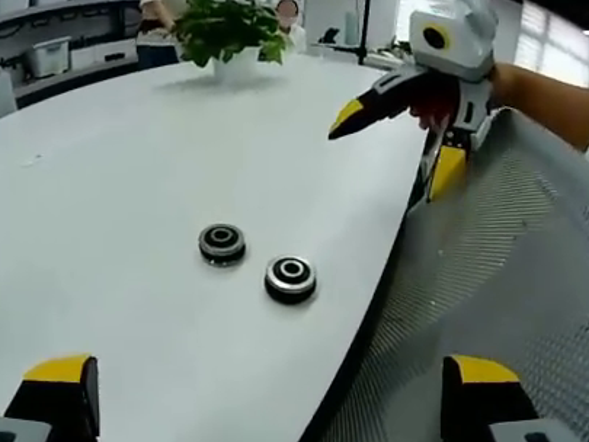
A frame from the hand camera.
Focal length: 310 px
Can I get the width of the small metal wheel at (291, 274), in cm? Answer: 4 centimeters.
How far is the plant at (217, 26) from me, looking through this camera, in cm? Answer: 75 centimeters.
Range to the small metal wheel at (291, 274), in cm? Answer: 25 centimeters.
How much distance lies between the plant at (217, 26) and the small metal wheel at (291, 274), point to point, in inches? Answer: 32 inches.
